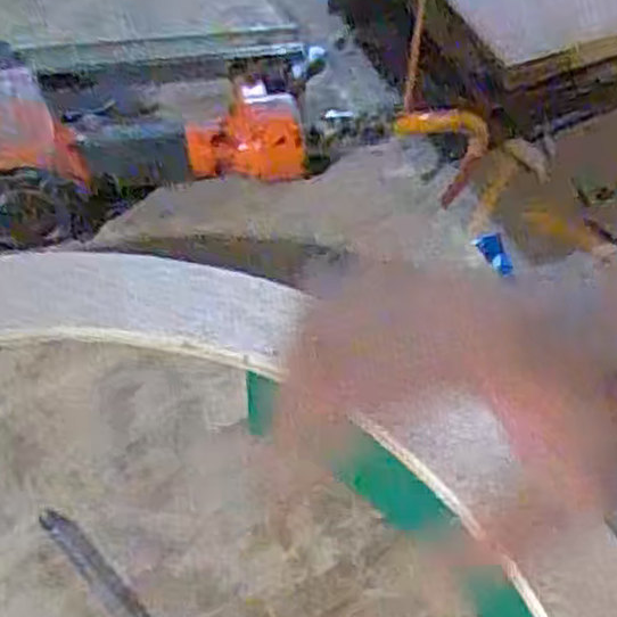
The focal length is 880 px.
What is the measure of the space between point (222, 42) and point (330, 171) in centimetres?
11.8

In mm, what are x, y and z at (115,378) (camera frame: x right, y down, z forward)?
(-101, 37, 464)

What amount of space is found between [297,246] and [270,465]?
0.15m

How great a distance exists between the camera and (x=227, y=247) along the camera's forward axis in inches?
21.27

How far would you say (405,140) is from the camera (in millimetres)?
583

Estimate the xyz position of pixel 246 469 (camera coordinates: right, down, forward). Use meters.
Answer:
(-0.031, 0.081, 0.438)

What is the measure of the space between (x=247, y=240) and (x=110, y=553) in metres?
0.21

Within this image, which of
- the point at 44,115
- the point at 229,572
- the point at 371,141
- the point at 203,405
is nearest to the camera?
the point at 229,572

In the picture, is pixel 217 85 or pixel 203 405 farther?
pixel 217 85

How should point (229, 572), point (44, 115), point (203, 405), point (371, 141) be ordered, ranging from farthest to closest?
1. point (371, 141)
2. point (44, 115)
3. point (203, 405)
4. point (229, 572)

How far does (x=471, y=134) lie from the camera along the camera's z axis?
0.59 meters

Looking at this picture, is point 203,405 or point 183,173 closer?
point 203,405

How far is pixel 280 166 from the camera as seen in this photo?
0.54 m

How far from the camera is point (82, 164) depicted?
0.51 metres

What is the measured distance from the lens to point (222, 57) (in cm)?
58.6

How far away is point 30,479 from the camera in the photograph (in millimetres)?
428

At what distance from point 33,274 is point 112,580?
14.7 cm

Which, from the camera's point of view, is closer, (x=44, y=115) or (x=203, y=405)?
(x=203, y=405)

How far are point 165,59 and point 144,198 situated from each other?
0.368 ft

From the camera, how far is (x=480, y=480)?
35.9 cm

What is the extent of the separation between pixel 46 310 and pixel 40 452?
7.7cm

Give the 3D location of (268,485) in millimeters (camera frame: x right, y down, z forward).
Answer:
(-20, 88, 433)

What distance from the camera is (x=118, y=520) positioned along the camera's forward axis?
41.7 centimetres
